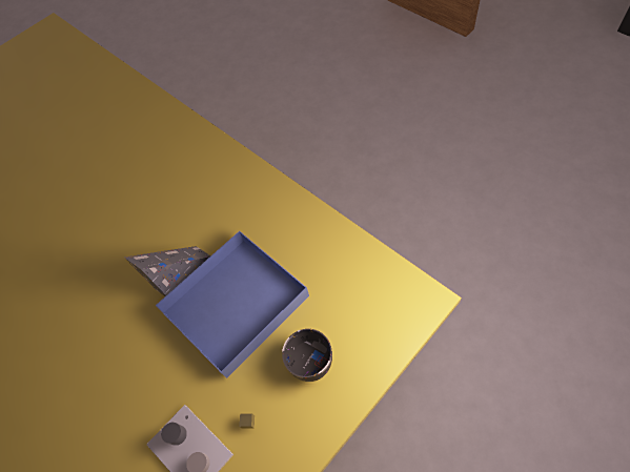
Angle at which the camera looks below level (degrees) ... 59
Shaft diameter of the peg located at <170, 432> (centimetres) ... 4
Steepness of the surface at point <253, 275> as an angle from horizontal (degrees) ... 0
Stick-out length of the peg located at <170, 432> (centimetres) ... 4
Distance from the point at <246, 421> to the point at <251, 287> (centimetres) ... 30
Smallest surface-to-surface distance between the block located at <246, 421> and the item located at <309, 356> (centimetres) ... 11
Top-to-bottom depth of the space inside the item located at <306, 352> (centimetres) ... 6
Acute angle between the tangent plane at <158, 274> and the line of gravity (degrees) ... 0
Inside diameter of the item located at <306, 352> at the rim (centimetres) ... 10
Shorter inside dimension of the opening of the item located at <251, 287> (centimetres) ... 22
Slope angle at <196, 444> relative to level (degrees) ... 0
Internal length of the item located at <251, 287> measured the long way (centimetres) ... 25
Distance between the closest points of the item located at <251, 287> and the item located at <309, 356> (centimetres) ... 6
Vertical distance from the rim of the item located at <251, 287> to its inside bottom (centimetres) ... 4
